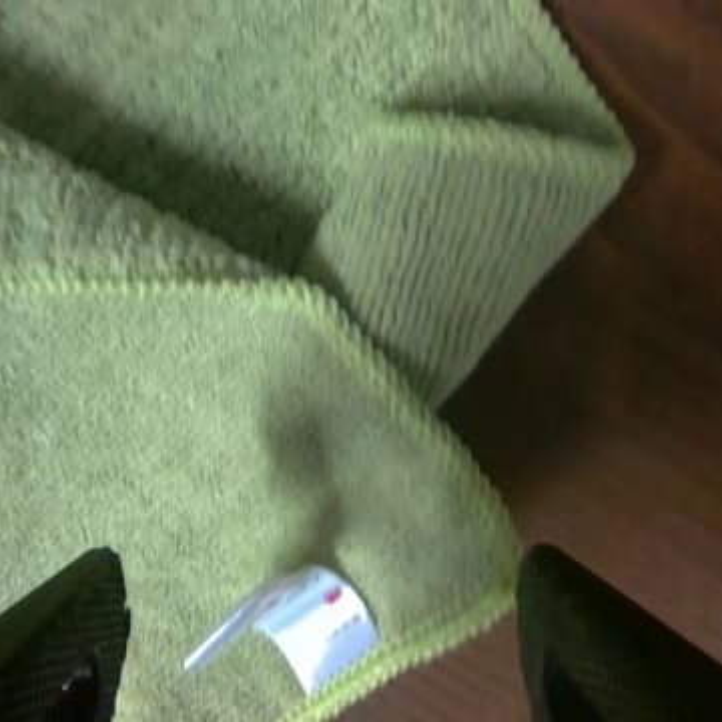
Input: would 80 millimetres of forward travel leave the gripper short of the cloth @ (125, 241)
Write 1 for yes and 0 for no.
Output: 0
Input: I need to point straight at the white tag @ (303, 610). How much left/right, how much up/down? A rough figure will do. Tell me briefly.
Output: That's 2 millimetres to the left and 29 millimetres down.
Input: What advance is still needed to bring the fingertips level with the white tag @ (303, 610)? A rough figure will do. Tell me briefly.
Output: Close to 26 millimetres.
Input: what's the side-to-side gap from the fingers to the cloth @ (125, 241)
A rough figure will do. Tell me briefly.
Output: 32 millimetres to the left.
